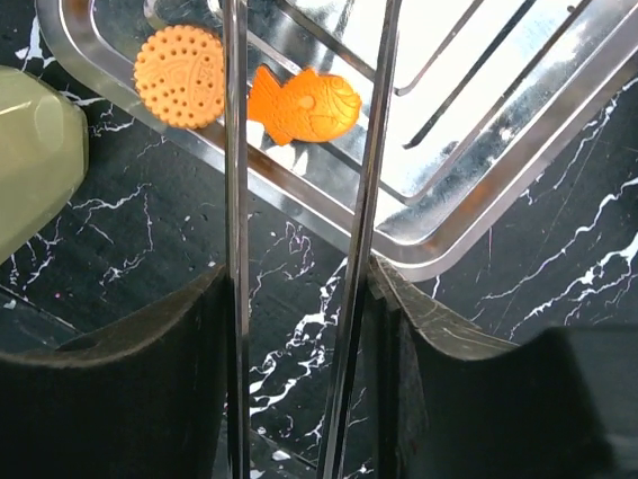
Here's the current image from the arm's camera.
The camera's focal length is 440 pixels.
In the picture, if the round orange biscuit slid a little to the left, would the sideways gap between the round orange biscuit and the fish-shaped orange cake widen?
yes

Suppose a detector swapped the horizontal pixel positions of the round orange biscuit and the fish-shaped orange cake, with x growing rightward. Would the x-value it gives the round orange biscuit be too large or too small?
too large

